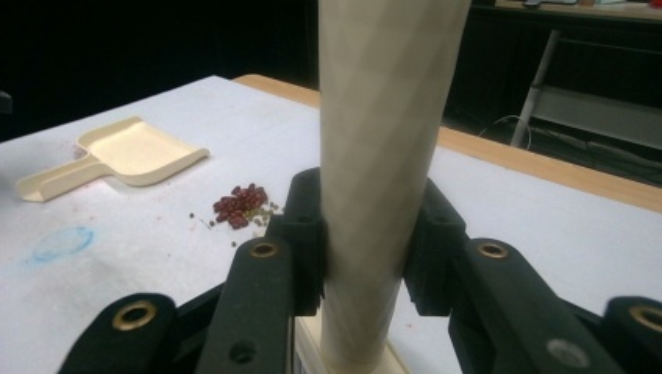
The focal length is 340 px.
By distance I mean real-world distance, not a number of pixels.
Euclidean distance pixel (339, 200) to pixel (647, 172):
212.2 centimetres.
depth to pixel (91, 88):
113.5 centimetres.
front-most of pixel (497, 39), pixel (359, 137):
Pixel (359, 137).
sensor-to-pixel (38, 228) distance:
34.2 centimetres.
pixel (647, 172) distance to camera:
158.5 centimetres.
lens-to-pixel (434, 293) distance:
8.1 centimetres.
